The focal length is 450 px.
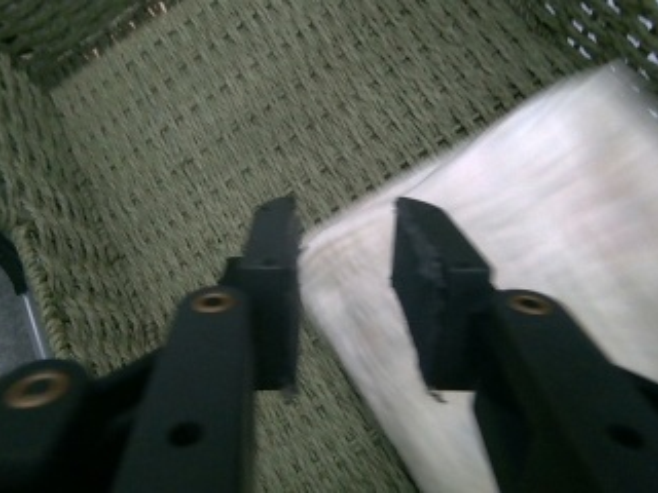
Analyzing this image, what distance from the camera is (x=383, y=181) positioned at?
0.22m

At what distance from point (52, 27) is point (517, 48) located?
0.856ft

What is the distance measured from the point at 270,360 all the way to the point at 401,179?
0.15 meters

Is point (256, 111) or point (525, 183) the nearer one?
point (525, 183)

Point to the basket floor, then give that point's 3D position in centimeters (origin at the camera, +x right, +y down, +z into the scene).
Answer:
[190, 124], at (-8.0, -7.0, 25.4)

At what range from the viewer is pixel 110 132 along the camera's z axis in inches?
10.36

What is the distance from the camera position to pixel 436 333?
0.274 ft

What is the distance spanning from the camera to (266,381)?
0.08 metres

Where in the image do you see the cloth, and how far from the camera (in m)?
[578,206], 0.179 m

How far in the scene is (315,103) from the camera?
240 mm

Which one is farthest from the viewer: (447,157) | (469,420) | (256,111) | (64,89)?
(64,89)

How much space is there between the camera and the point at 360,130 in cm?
23.1

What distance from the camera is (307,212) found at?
22.8 cm

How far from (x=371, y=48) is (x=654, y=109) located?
0.14 m

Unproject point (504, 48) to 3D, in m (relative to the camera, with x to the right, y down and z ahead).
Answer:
(0.088, -0.099, 0.225)

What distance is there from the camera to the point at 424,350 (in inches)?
3.51

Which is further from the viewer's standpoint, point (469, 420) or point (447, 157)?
point (447, 157)

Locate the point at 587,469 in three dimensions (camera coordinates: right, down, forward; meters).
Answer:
(0.027, 0.024, 0.048)

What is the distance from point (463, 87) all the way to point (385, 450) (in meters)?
0.18
